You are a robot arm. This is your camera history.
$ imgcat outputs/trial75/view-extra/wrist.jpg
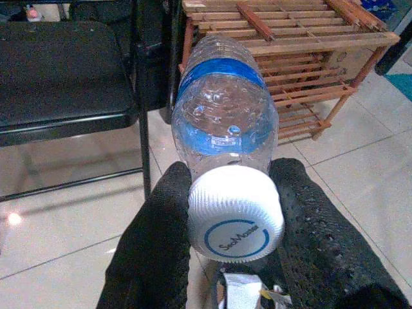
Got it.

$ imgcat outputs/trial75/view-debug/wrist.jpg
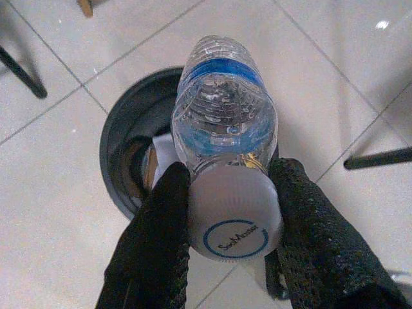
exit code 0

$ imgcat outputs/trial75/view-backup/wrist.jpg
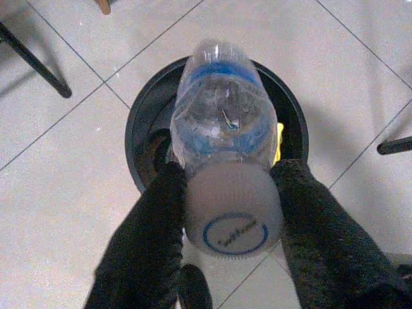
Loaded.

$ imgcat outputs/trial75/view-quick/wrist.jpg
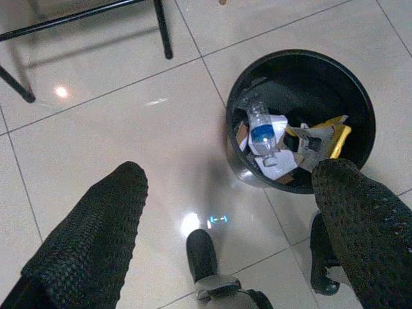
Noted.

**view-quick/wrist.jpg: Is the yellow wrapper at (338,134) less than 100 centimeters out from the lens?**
Yes

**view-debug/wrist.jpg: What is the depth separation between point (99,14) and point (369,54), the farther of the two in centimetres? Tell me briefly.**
Roughly 9.8 centimeters.

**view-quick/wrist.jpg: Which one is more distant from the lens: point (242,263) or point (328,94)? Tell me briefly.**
Point (242,263) lies farther out.

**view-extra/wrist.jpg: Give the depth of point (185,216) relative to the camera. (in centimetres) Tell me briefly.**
It's 7.0 centimeters away.

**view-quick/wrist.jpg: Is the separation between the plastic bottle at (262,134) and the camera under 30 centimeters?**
No

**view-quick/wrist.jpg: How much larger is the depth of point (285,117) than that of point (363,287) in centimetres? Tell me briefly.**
Close to 56.1 centimeters.

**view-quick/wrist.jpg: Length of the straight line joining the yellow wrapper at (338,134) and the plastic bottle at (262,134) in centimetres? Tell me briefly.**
My estimate is 16.1 centimeters.

